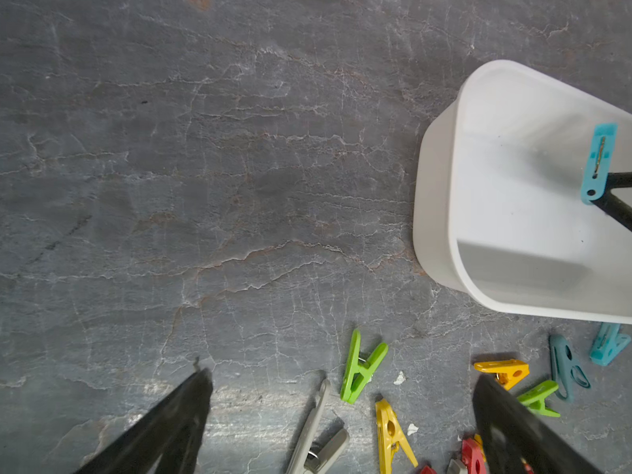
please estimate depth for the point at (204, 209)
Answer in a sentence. The distance from the camera to the point at (204, 209) is 7.4 inches.
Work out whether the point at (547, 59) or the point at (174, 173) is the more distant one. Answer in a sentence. Comparing the point at (547, 59) with the point at (174, 173), the object at greater depth is the point at (547, 59).
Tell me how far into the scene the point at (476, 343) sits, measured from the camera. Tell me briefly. The point at (476, 343) sits 9.1 inches from the camera.
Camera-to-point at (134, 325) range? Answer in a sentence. The distance from the camera to the point at (134, 325) is 6.9 inches.
